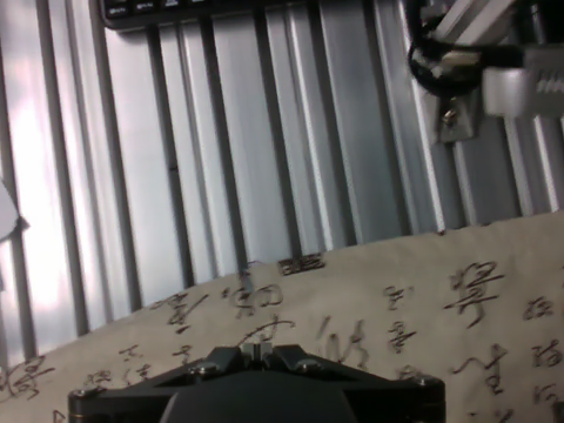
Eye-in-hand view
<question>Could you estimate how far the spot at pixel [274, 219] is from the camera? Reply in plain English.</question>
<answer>In this image, the depth of the spot at pixel [274, 219] is roughly 38.0 centimetres.</answer>
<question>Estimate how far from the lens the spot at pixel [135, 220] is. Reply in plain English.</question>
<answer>The distance between the camera and the spot at pixel [135, 220] comes out to 38.1 centimetres.</answer>
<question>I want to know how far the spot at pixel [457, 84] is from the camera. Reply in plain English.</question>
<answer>The z-distance from the camera to the spot at pixel [457, 84] is 34.4 centimetres.</answer>
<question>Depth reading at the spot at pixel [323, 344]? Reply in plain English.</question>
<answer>The spot at pixel [323, 344] appears at a camera distance of 36.9 centimetres.</answer>
